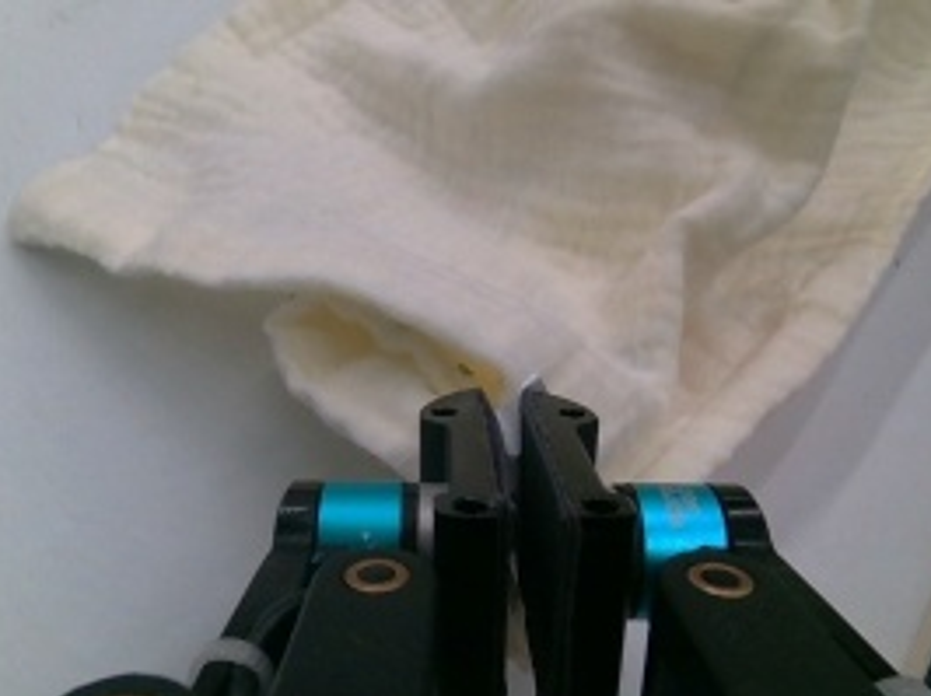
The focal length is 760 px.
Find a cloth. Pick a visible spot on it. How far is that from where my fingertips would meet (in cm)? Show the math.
Where the fingertips would meet: at (492, 470), depth ≈ 11.4 cm
Cloth: at (579, 194), depth ≈ 17.5 cm
Forward = object depth − fingertip depth = 17.5 − 11.4 = 6.1 cm
Right of the fingertips ≈ 2.5 cm
Down from the fingertips ≈ -6.0 cm
Straight-line distance = √(forward² + right² + down²) = √(6.1² + 2.5² + (-6.0)²) = 8.9 cm
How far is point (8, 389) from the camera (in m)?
0.16
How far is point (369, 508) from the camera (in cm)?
8.6
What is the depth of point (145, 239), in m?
0.17
